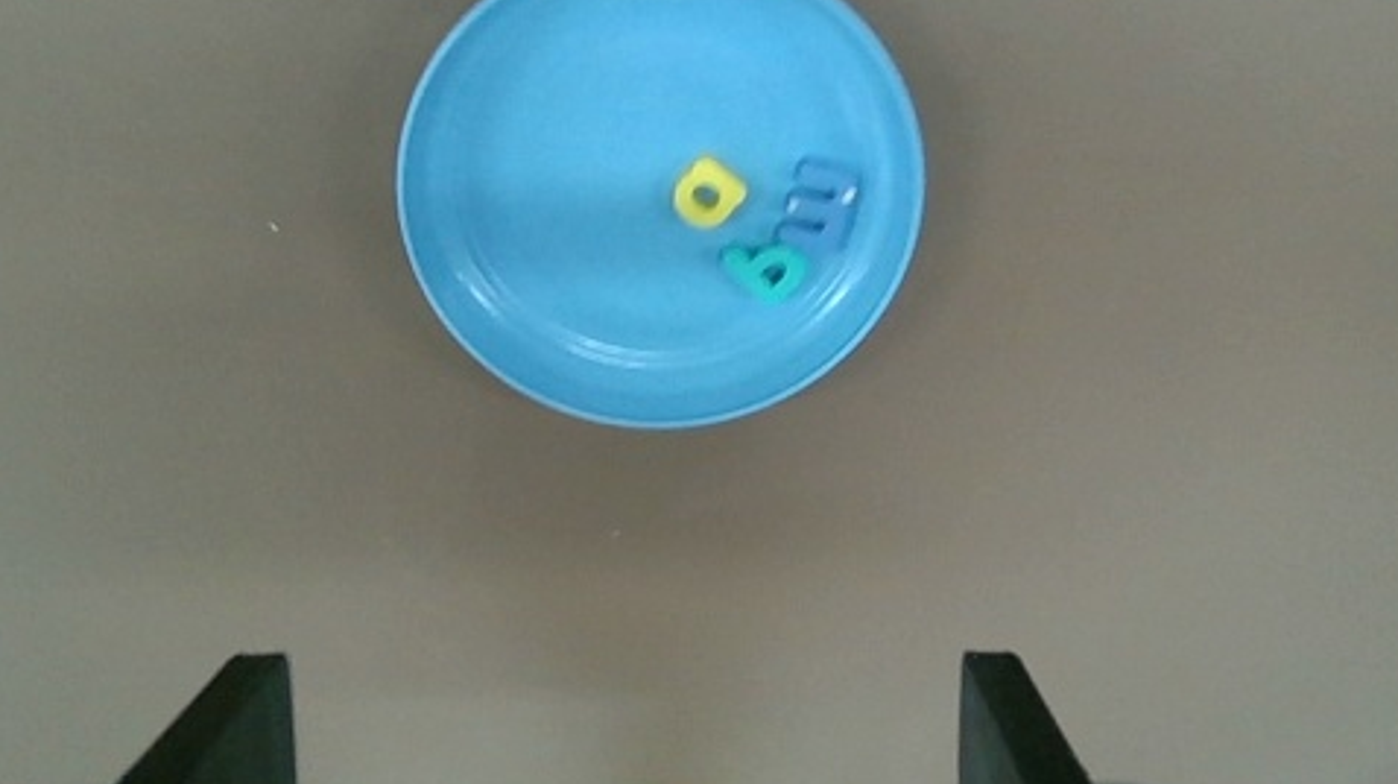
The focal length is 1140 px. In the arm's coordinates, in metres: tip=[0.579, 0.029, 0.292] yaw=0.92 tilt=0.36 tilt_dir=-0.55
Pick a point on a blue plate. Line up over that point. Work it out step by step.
Blue plate: pixel (630, 59)
Going straight down, the gripper lands at: (642, 83)
Gap right in the picture ≈ -0.004 m
Gap up in the picture ≈ 0.010 m
Picture right, in the arm's axes = (cos(yaw), sin(yaw)) = (cos(0.92), sin(0.92)) = (0.606, 0.796)
Picture up, in the arm's axes = (-sin(yaw), cos(yaw)) = (-0.796, 0.606)
Move = gap right × picture right + gap up × picture up = -0.004 × (0.606, 0.796) + 0.010 × (-0.796, 0.606) = (-0.010, 0.003) m
New position = tip + move = (0.579, 0.029) + (-0.010, 0.003) = (0.569, 0.032) m
Length of the move = √((-0.010)² + 0.003²) = 0.010 m
Lined up before moving (within 0.02 m)? 0.010 < 0.02, so yes
